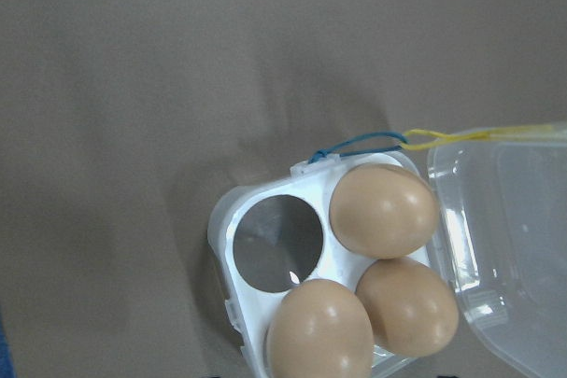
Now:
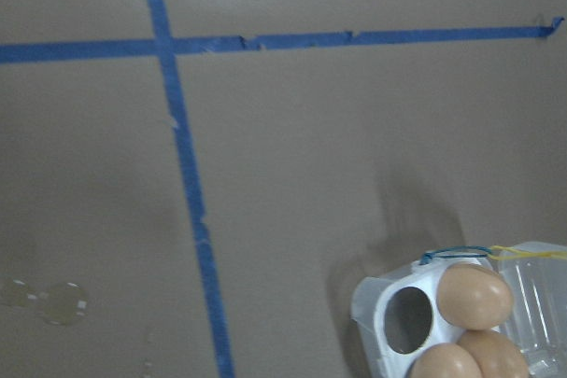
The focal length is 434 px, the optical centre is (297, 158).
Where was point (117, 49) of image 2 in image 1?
out of view
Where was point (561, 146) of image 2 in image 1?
[542, 24]
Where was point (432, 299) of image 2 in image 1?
[323, 214]
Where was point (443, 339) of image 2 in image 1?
[337, 272]
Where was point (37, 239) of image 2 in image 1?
out of view
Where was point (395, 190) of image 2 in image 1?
[285, 64]
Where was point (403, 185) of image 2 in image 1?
[298, 57]
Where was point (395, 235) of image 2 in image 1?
[284, 129]
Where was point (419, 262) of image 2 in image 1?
[307, 162]
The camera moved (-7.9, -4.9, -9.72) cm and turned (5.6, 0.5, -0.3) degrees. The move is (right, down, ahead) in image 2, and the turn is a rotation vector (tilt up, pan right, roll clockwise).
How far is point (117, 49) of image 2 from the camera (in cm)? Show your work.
Match in image 1: out of view, so can't triangulate
Depth by eye ~ 24.6 cm
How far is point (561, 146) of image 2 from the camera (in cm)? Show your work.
Match in image 1: (542, 24)
Lens distortion: small
With the camera's turn undone = (542, 24) rotated by (-5.6, -0.5, 0.3) degrees = (532, 71)
Disparity in y = 71 - 146 = -75 px
Pixels from centre = 71 - 158 = -87 px
Depth = (focal length * move down - pixels from centre * move ahead) / disparity = (434 * (-4.9) - (-87) * (-9.72)) / (-75) = (-2126.6 - 845.64) / (-75) = -2972.24 / (-75) = 39.6 cm
